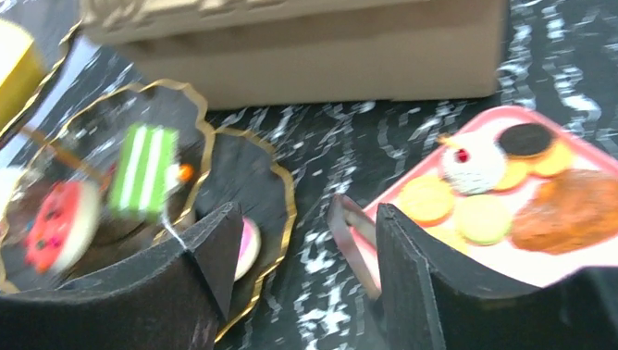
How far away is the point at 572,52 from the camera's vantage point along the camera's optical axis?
400 mm

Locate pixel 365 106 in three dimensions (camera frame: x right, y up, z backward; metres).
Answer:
(0.066, 0.079, -0.461)

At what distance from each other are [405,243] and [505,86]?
371mm

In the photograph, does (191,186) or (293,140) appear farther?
(293,140)

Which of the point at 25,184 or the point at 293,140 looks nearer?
the point at 25,184

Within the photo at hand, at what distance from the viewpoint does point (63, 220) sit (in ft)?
0.95

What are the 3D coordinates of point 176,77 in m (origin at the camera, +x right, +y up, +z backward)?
(-0.158, 0.117, -0.482)

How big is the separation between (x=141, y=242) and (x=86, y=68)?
585 millimetres

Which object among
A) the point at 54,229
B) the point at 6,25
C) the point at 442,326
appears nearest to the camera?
the point at 442,326

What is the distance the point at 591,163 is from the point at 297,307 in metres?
0.29

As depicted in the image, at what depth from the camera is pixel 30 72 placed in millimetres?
221

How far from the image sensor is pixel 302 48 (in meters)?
0.40

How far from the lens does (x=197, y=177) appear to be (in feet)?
0.97

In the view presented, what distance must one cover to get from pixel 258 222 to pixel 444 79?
0.23 m

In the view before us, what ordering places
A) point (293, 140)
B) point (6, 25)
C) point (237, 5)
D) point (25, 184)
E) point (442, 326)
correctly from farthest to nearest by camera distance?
point (293, 140) > point (25, 184) > point (237, 5) > point (6, 25) > point (442, 326)

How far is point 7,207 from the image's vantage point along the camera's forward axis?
1.152 ft

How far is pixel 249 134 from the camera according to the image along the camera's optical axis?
0.46m

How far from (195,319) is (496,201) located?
0.30 metres

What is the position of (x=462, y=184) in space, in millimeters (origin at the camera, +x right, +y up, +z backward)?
(135, -9, -348)

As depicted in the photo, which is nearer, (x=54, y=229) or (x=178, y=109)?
(x=54, y=229)

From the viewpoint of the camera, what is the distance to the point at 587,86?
375 mm

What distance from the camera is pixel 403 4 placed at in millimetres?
316

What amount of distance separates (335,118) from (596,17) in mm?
304
